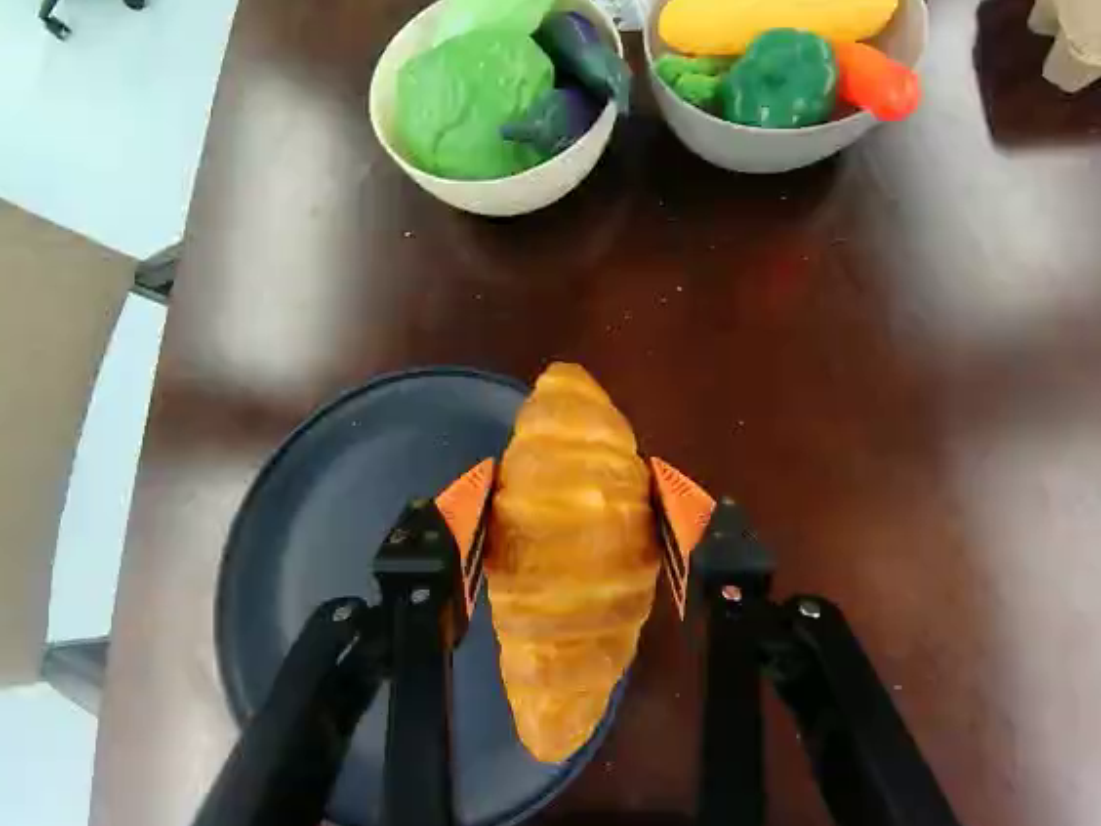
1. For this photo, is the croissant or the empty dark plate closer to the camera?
The closer one is the croissant.
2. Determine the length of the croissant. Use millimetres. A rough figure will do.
I'd guess 141 mm.
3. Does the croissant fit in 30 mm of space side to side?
No
